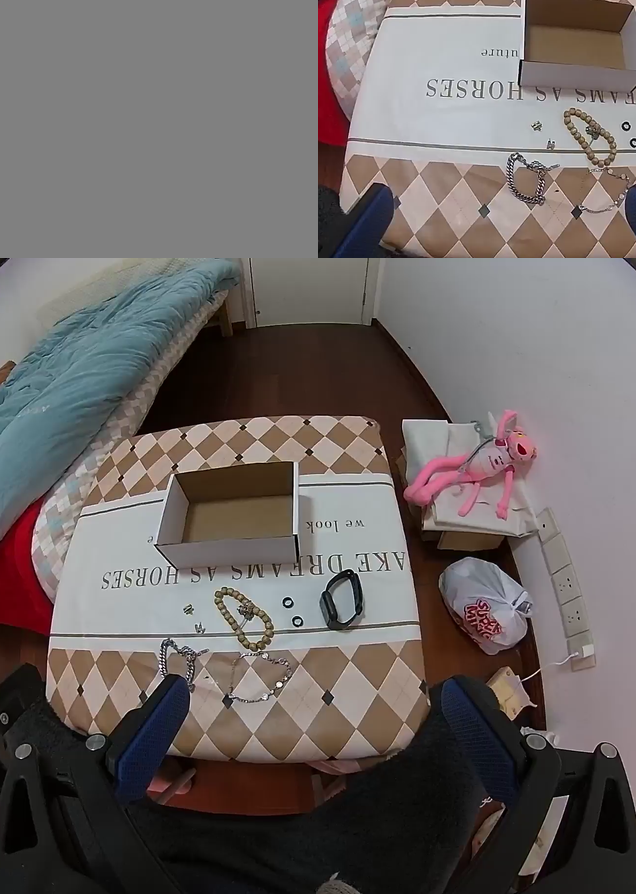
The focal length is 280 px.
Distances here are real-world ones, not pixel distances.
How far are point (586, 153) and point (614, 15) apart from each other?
223 mm

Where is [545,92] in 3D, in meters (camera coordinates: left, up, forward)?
(-0.099, 0.052, 0.398)

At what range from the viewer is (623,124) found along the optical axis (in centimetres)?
37.1

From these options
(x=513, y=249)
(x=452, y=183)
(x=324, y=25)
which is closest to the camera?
(x=513, y=249)

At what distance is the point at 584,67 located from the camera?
13.05 inches

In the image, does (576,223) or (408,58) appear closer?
(576,223)

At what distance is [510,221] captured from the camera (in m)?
0.349

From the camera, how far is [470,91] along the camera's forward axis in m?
0.409

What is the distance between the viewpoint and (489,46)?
1.412 ft

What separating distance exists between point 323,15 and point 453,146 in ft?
1.069

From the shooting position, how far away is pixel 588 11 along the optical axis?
15.15 inches

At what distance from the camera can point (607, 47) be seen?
409 mm

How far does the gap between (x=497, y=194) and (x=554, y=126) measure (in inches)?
4.81

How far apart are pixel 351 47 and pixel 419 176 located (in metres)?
0.252

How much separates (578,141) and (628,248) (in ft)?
0.557

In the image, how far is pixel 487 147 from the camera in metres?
0.382

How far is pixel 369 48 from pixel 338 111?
14.3 centimetres

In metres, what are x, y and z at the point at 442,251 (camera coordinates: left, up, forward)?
(0.047, -0.161, 0.345)

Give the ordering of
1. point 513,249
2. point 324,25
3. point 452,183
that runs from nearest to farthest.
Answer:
point 513,249 → point 452,183 → point 324,25

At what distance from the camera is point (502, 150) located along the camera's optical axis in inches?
14.93

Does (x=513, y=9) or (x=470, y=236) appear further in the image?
(x=513, y=9)

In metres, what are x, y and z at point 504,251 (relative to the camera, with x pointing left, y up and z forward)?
(-0.032, -0.158, 0.339)
